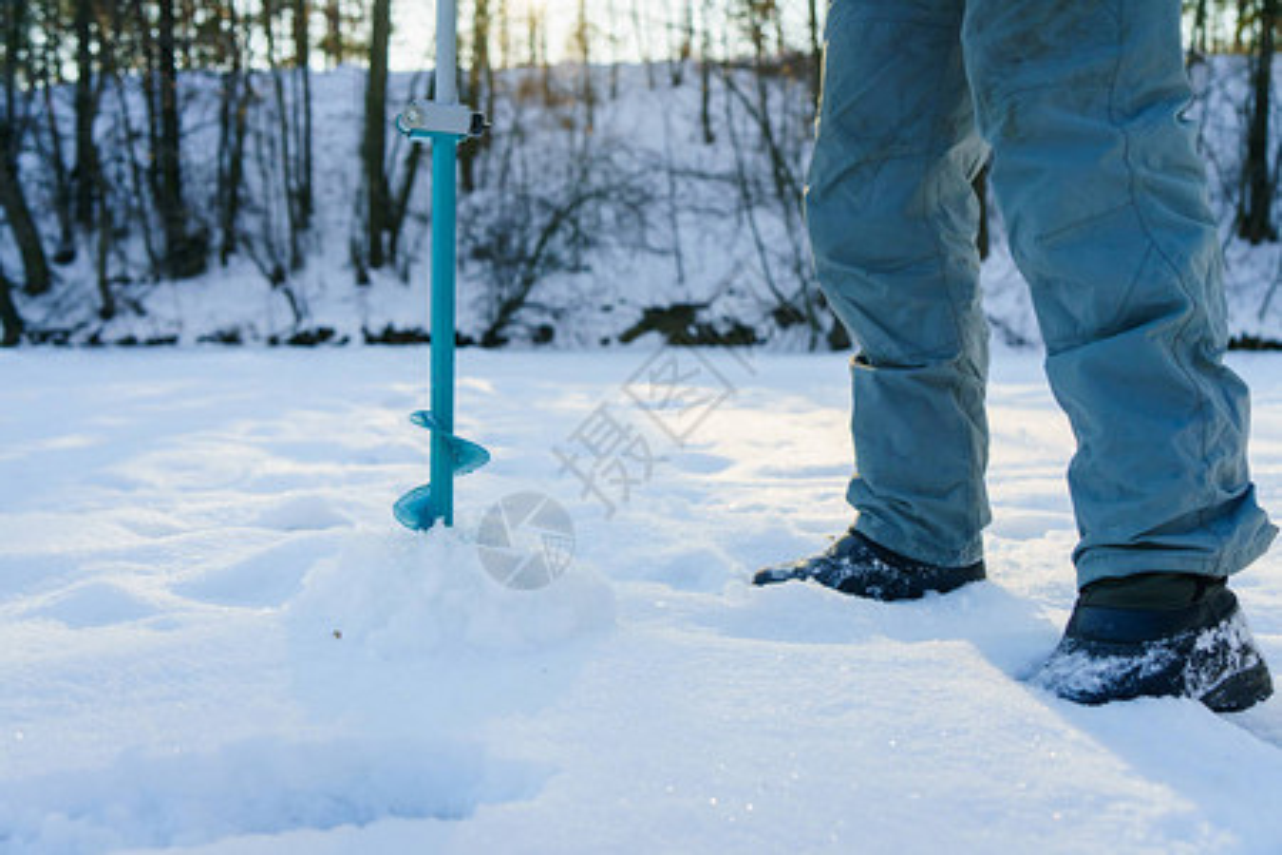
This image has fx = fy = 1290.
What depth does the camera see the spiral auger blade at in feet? Its depth is about 5.4 feet.
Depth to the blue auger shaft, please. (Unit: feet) Looks like 5.3 feet.
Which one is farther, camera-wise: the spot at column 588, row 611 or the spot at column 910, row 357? the spot at column 910, row 357
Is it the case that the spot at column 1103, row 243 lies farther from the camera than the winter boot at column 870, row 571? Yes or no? No.
